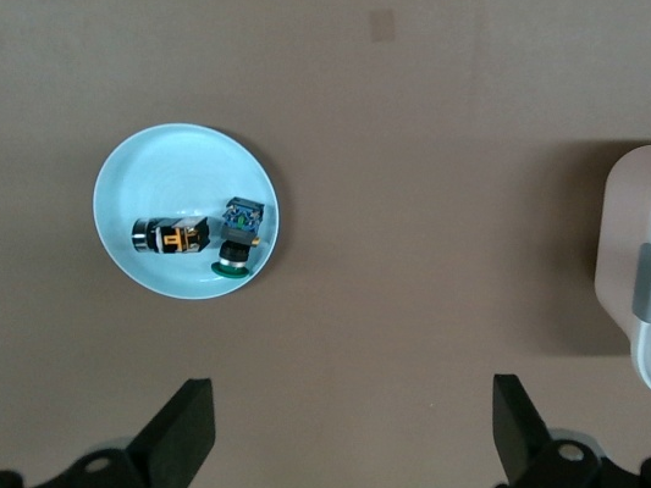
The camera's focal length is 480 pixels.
**In a list sorted by increasing x-coordinate, would an object exactly at the image centre come before or after the switch @ <171, 234>?**
After.

**To push the switch @ <171, 234> toward the gripper, which side of it should your hand go on, left or right, as seen from the camera?**
Left.

